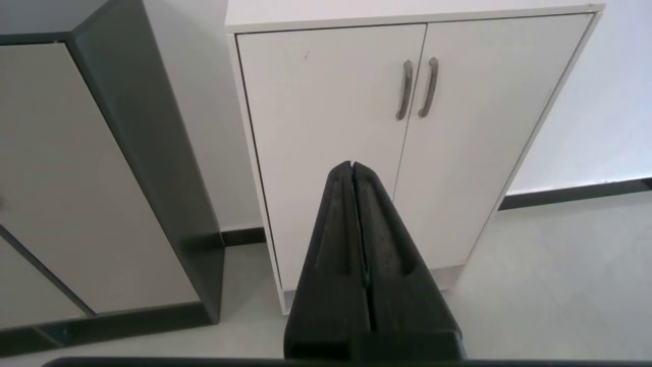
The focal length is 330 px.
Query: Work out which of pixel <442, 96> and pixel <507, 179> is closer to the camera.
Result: pixel <442, 96>
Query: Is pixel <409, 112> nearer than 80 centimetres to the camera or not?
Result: Yep
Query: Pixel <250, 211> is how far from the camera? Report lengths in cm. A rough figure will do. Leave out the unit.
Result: 106
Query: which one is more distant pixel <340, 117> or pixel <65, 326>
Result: pixel <65, 326>
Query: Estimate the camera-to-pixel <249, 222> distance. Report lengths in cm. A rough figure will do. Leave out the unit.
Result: 110
